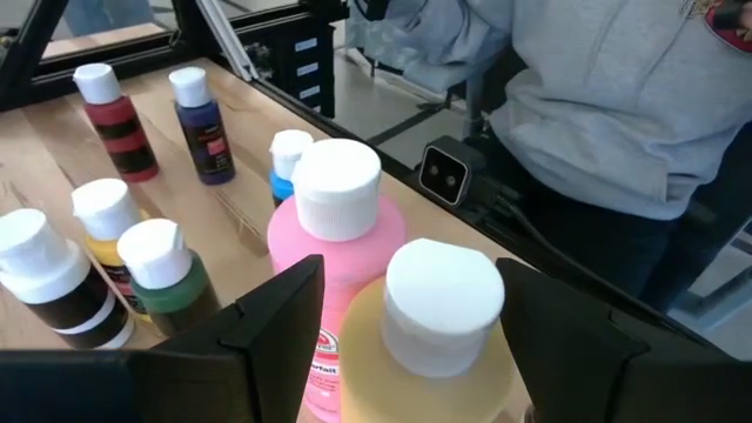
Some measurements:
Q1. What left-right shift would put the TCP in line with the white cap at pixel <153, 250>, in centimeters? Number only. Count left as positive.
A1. +11.2

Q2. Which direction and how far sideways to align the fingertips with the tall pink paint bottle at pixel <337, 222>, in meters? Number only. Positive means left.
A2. +0.023

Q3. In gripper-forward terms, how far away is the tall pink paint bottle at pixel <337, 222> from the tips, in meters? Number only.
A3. 0.014

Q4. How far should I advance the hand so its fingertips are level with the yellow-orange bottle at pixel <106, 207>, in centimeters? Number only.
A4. 8.2

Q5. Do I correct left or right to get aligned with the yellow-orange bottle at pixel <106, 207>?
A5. left

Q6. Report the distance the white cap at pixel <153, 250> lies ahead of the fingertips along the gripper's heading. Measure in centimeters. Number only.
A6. 5.8

